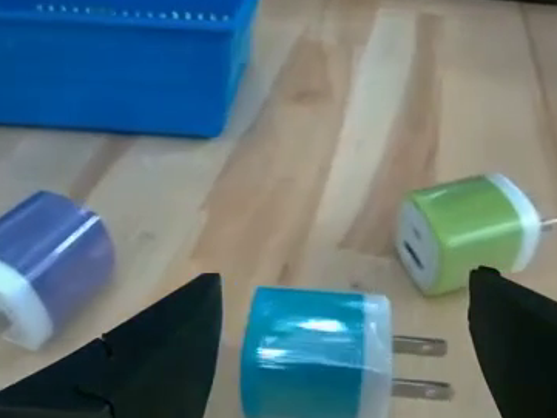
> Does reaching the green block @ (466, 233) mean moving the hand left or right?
right
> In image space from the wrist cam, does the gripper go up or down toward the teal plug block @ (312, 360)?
down
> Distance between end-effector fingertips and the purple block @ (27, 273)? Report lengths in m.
0.085
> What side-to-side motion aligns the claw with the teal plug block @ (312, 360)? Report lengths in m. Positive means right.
-0.010
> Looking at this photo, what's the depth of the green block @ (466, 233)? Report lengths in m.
0.146
